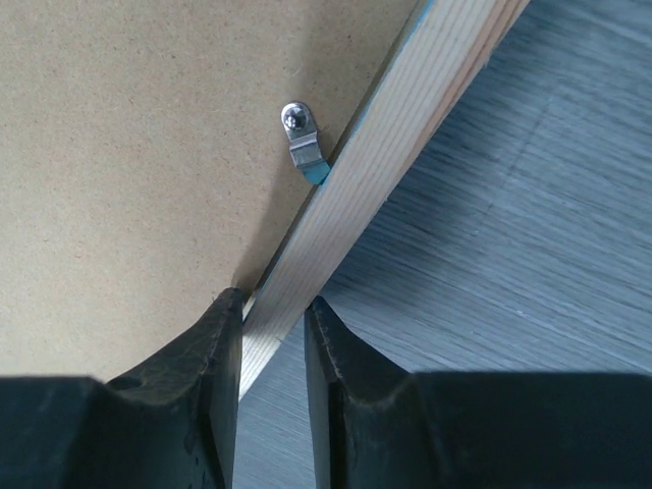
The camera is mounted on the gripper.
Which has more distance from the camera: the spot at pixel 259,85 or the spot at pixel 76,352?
the spot at pixel 76,352
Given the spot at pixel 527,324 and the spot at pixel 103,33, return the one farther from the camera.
the spot at pixel 527,324
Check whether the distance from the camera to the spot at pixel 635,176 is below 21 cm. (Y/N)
Y
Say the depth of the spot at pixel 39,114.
around 13.0 cm
